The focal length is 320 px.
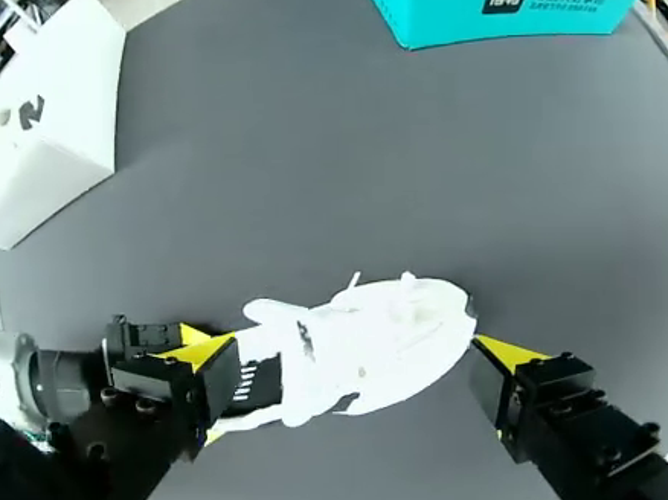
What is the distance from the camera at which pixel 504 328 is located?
0.276m

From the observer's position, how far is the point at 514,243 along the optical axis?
28.3 centimetres

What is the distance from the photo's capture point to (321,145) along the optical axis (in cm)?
31.8

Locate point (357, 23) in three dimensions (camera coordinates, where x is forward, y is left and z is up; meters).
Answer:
(0.331, -0.026, 0.285)

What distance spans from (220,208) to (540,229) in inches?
13.28

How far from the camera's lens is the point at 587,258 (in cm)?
26.9

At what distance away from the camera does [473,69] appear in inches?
12.10

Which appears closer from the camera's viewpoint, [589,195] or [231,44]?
[589,195]

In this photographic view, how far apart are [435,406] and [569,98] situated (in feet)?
1.299

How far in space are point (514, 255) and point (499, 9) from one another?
28.3 cm

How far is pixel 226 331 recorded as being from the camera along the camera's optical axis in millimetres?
311

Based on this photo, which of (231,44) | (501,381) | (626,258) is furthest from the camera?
(231,44)

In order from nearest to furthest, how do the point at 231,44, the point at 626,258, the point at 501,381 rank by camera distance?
the point at 501,381
the point at 626,258
the point at 231,44

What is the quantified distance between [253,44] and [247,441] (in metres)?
0.475

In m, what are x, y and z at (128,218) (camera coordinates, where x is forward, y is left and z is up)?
(0.341, 0.257, 0.033)

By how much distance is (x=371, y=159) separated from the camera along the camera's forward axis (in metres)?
0.310

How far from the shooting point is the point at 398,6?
0.267 m

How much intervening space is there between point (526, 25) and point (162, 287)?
553 mm

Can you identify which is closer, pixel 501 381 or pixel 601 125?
pixel 501 381

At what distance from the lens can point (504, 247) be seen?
0.933ft

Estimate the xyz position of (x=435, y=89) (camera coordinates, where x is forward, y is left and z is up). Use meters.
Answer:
(0.310, -0.111, 0.178)

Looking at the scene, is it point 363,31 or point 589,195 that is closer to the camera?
point 589,195

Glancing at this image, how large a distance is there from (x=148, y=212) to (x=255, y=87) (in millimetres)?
196
